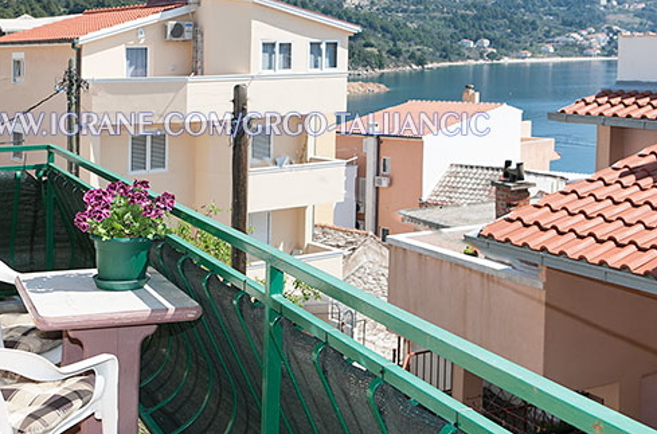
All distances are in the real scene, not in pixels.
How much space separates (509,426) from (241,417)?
7.18 metres

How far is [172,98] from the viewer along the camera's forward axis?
24051 millimetres

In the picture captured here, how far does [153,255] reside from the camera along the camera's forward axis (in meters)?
3.52

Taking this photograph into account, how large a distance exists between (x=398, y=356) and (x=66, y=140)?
14093 millimetres

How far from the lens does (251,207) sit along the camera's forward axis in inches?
1017

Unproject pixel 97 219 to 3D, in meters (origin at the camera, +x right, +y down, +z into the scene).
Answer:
(-0.75, 0.01, 3.08)

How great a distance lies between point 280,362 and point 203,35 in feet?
77.0

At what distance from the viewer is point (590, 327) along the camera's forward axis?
8.82 meters

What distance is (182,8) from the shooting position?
82.0 feet

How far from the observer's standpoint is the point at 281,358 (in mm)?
2468

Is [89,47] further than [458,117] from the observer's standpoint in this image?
No

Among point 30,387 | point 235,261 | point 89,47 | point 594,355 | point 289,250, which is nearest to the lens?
point 30,387

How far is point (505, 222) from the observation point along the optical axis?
837 centimetres

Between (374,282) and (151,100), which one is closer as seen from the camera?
(151,100)

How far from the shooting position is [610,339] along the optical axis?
351 inches

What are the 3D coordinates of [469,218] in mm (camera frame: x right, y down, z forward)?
(1856, 14, 12858)

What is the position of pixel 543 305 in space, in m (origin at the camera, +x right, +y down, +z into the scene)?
(1.88, 0.78, 8.64)

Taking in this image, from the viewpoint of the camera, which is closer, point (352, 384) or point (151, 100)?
point (352, 384)

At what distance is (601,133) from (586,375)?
3.73m

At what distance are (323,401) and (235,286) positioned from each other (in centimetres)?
65

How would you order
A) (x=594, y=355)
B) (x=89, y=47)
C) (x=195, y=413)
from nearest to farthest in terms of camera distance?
(x=195, y=413)
(x=594, y=355)
(x=89, y=47)

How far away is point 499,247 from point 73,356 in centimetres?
519

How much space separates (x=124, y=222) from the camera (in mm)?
3090
